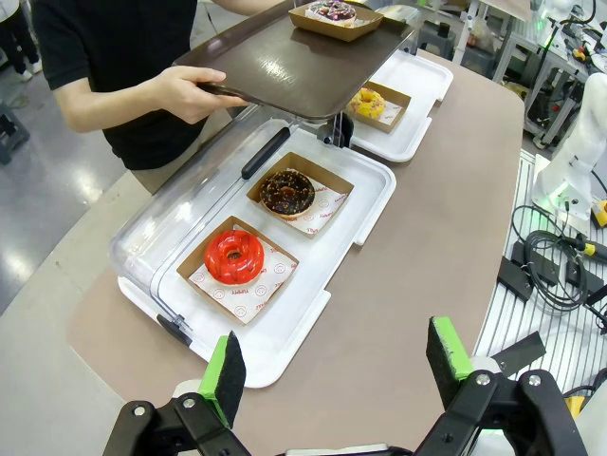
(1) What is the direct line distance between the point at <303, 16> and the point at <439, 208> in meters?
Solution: 0.439 metres
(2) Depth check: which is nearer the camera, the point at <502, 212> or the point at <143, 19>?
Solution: The point at <143, 19>
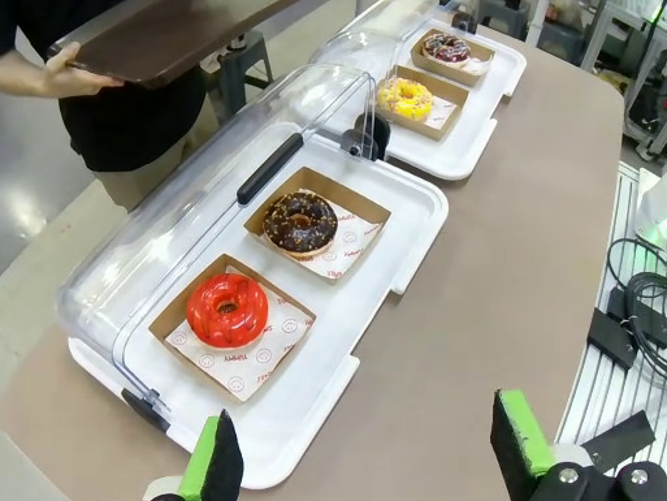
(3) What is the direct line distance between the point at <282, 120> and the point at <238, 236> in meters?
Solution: 0.194 metres
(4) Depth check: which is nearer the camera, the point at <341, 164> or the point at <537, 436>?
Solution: The point at <537, 436>
